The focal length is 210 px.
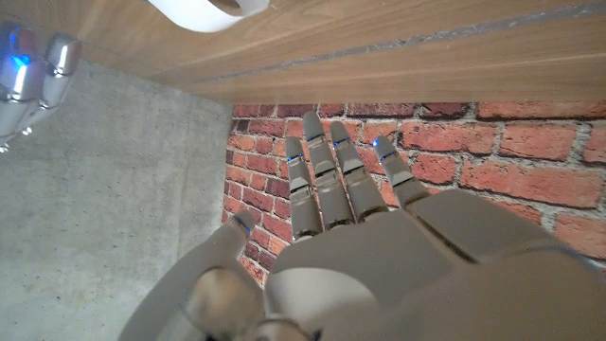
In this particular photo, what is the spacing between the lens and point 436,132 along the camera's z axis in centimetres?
48.4

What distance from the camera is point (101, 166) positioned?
72.0cm

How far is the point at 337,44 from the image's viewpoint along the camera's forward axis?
12.43 inches

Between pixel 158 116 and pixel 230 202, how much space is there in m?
0.43

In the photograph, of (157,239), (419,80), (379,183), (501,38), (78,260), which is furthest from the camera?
(157,239)

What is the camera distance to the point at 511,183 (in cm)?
40.5

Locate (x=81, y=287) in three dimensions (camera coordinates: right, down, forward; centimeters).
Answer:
(-76.0, 36.0, 74.0)

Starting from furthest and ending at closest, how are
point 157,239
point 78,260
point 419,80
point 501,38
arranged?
point 157,239, point 78,260, point 419,80, point 501,38

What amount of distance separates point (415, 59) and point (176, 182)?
93.0cm

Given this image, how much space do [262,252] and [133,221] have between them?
0.51 m

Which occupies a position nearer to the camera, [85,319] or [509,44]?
[509,44]

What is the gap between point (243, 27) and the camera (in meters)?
0.31

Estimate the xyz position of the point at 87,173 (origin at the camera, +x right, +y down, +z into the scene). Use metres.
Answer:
(-0.697, -0.006, 0.697)

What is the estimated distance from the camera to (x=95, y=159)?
70.5 cm

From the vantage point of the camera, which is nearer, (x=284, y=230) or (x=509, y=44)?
(x=509, y=44)

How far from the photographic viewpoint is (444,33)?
252mm

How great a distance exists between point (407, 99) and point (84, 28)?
0.69 metres

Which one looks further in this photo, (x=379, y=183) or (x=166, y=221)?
(x=166, y=221)

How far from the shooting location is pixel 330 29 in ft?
0.93

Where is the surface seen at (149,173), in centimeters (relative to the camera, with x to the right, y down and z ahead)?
(-58.5, -0.7, 82.5)

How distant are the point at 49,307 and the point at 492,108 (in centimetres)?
134.6

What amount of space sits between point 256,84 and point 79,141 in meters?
0.59

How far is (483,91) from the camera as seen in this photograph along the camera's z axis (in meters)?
0.39
